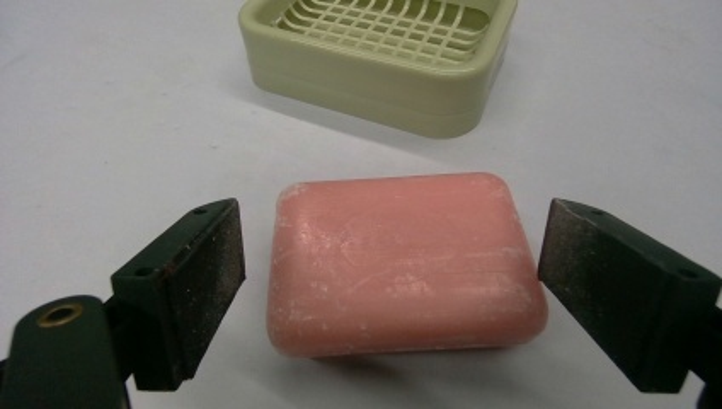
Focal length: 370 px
Input: Depth of the pale green soap dish at x=380, y=55 minus depth of the surface at x=360, y=249?
[a] 24 mm [b] 45 mm
Output: b
Input: For this image, determine the depth of the surface at x=618, y=108.
[a] 96 mm [b] 174 mm
Output: b
Input: How far do you reckon the surface at x=618, y=108 is from the surface at x=247, y=345?
[a] 312 mm [b] 191 mm
Output: b
Input: Who is nearer to the camera, the surface at x=184, y=150 or the surface at x=193, y=350?
[a] the surface at x=184, y=150 [b] the surface at x=193, y=350
Output: b
Input: Of the surface at x=566, y=79 and the surface at x=598, y=254, is the latter farther from the camera?
[a] Yes [b] No
Output: b
Input: Give me the range from the camera to the surface at x=247, y=345.
[a] 121 mm [b] 86 mm [c] 172 mm
Output: a
Input: Estimate the distance that separates the surface at x=193, y=350 and the pale green soap dish at x=380, y=55.
[a] 81 mm [b] 199 mm [c] 127 mm [d] 52 mm
Output: c
